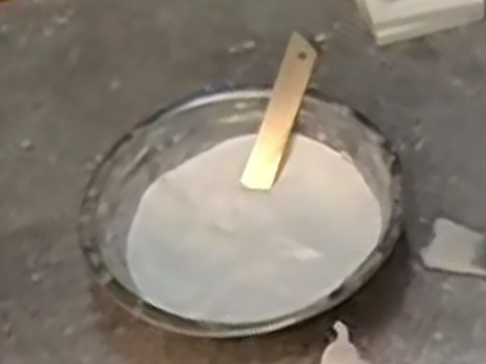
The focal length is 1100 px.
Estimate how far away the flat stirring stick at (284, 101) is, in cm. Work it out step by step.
Endpoints: (307, 37), (254, 189)
Actual size: about 9.1 cm
Size in the image = sqrt((307 - 254)^2 + (189 - 37)^2) = 161 px
Depth = focal length * actual size / size in the image = 1100 * 9.1 / 161 = 62.2 cm
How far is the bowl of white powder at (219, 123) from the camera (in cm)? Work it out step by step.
Endpoints: (78, 211), (404, 211)
Actual size: about 17.0 cm
Size in the image = 404 - 78 = 326 px
Depth = focal length * actual size / size in the image = 1100 * 17.0 / 326 = 57.4 cm
